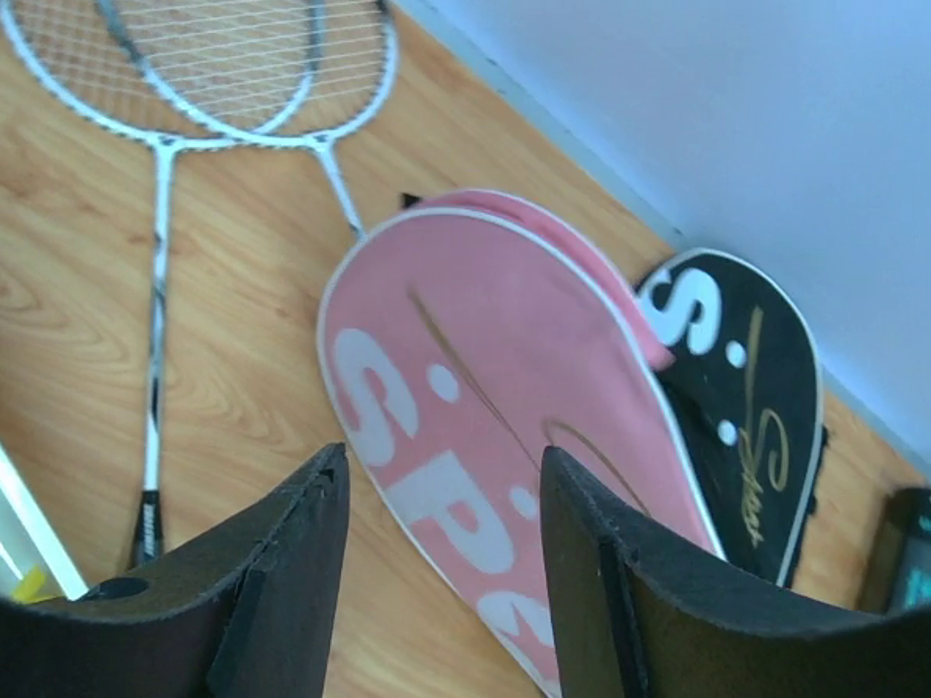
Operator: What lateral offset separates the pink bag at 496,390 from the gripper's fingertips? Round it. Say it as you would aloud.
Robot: two centimetres right
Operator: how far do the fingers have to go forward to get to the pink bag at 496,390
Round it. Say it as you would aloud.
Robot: eleven centimetres
